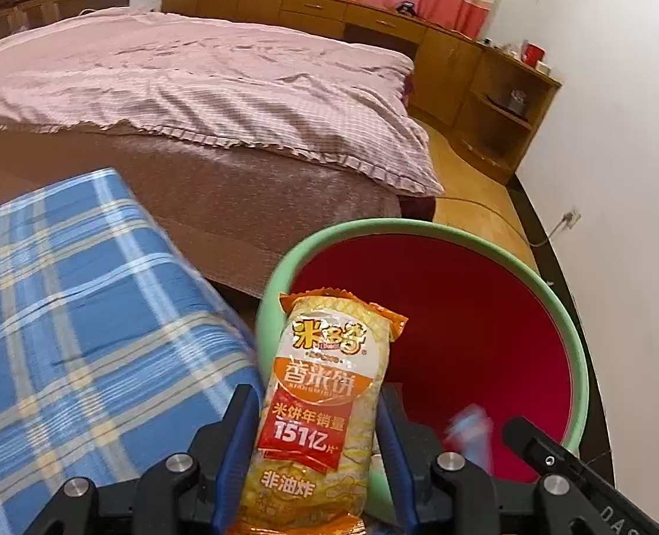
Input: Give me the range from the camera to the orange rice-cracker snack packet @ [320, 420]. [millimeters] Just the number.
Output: 102
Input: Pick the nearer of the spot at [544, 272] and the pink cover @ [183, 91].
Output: pink cover @ [183, 91]
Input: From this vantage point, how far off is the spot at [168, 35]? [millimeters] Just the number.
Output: 1265
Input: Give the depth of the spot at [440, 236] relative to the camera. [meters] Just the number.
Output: 0.31
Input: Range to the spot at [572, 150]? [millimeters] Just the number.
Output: 1413
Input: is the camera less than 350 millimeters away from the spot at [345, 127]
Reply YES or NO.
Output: NO
